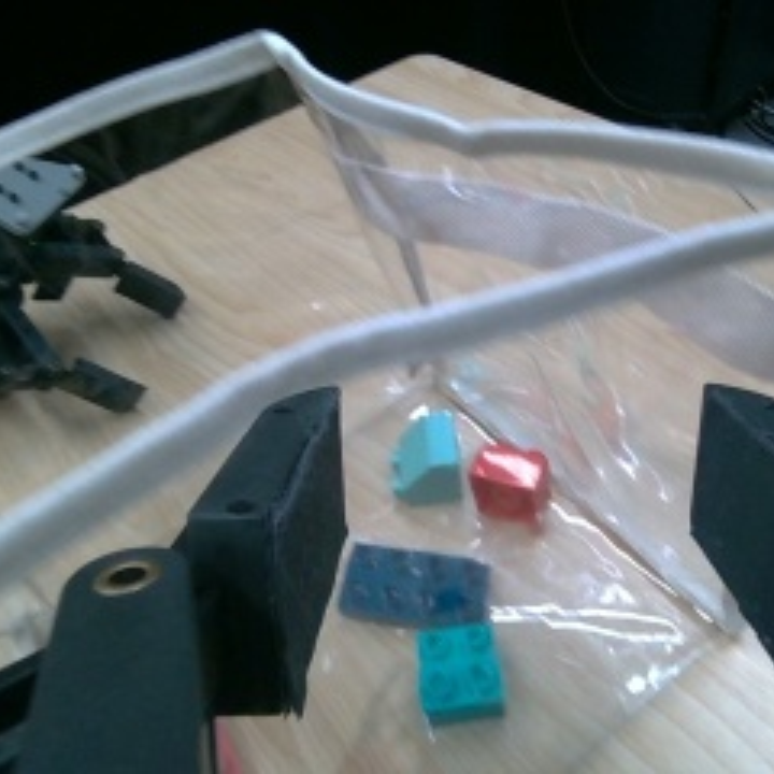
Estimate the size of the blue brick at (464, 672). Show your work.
Actual span: about 3.1 cm
Edge pixels: (420, 679), (500, 667)
Apparent span = sqrt((500 - 420)^2 + (679 - 667)^2) = 81 px
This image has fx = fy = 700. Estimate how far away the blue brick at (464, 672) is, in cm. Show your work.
Depth = focal length * actual span / apparent span = 700 * 3.1 / 81 = 26.8 cm
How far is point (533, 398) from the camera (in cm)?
38.2
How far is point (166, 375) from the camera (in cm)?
41.8
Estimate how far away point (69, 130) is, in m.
0.253
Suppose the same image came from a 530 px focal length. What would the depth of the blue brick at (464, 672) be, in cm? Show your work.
Depth = focal length * actual span / apparent span = 530 * 3.1 / 81 = 20.3 cm
